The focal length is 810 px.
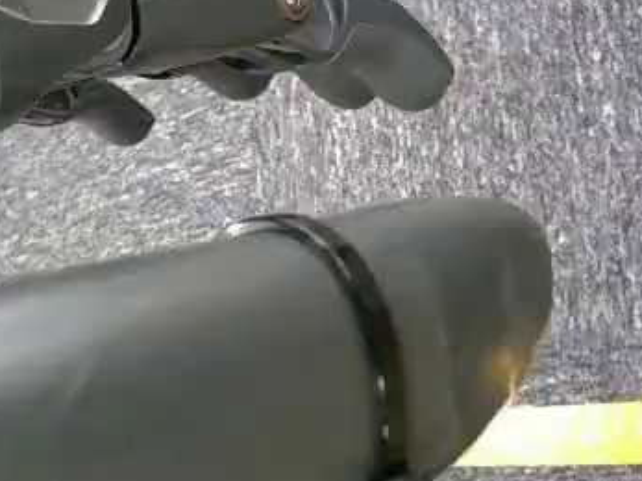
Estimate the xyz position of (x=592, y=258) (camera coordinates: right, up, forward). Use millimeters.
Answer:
(206, -15, 639)

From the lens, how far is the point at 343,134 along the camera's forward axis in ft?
2.626

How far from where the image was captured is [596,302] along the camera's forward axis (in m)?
0.632

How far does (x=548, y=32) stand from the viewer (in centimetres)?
69.5

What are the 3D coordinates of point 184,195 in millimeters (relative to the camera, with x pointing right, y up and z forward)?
(-158, 51, 912)

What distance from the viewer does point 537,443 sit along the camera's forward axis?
63.6 centimetres

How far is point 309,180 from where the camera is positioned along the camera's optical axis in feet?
2.671

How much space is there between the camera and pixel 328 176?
803 mm

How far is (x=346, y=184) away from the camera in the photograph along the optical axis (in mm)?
787

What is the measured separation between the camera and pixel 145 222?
0.942m

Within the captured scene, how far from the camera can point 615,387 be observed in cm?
61.1
